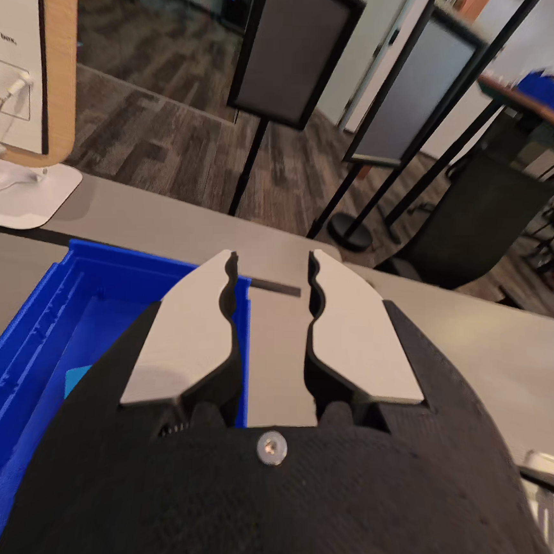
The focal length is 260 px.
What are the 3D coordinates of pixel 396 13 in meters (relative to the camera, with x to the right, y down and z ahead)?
(1.347, -2.974, 2.815)

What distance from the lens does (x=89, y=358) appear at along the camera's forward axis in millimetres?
313

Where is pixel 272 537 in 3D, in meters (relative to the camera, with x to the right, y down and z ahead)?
(-0.001, 0.040, 0.041)

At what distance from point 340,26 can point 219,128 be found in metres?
2.04

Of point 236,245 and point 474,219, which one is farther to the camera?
point 474,219

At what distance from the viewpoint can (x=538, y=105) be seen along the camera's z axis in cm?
139.7

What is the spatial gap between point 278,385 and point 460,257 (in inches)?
40.71

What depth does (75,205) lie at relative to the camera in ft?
1.42

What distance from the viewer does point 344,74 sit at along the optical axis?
3.37m

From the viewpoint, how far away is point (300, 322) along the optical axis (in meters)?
0.47

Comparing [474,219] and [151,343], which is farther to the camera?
[474,219]

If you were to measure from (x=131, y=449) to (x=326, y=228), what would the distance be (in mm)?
2063

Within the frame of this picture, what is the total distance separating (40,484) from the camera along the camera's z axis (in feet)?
0.16

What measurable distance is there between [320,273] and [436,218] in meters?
1.02

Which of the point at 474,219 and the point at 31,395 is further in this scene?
the point at 474,219

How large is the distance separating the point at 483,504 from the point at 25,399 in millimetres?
353

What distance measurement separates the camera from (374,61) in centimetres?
312.5

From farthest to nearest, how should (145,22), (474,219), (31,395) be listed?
(145,22), (474,219), (31,395)

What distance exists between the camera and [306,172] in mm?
2487

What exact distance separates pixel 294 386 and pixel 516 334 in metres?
0.82

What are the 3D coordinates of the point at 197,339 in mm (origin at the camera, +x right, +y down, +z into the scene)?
(-24, 19, 79)

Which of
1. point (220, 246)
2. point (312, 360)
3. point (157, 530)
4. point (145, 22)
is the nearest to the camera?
point (157, 530)

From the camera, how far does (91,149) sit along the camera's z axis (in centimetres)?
154.6
